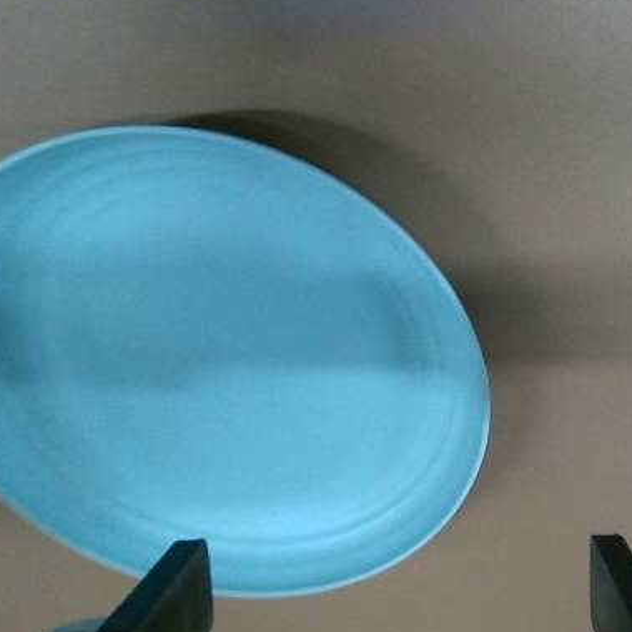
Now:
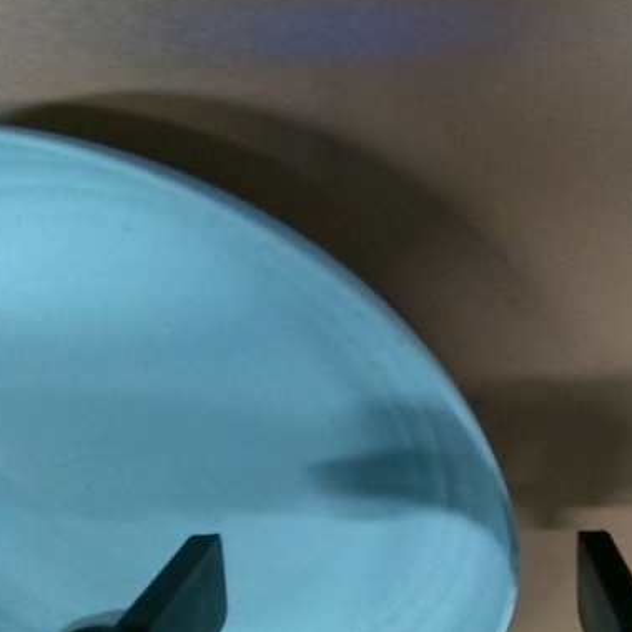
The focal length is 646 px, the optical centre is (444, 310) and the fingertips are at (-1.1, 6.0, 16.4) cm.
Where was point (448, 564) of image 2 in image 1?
[437, 436]
